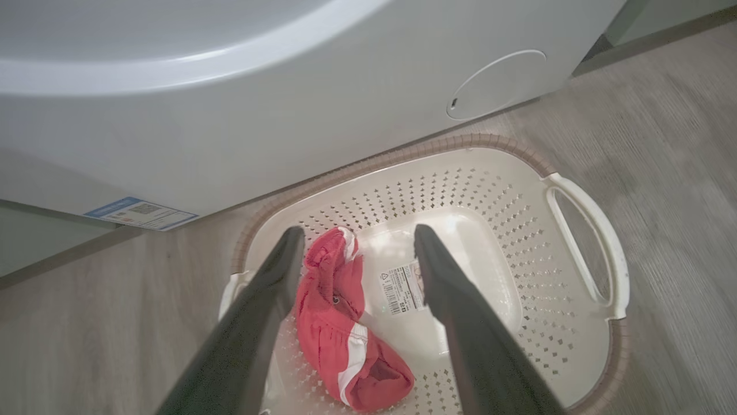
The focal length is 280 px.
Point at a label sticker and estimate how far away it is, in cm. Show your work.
Pixel: (403, 287)
Edge pixels: (398, 267), (409, 312)
Size in pixels = √((409 − 398)² + (312 − 267)²) = 46 px
Physical size ≈ 5.8 cm
Depth = focal length × physical size ÷ size in pixels = 280 × 5.8 ÷ 46 = 35.3 cm
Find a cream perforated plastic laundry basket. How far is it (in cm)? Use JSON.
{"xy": [469, 185], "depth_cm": 30.3}
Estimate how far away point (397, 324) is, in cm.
36.6
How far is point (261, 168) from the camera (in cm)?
34.2
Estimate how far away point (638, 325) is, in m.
0.329
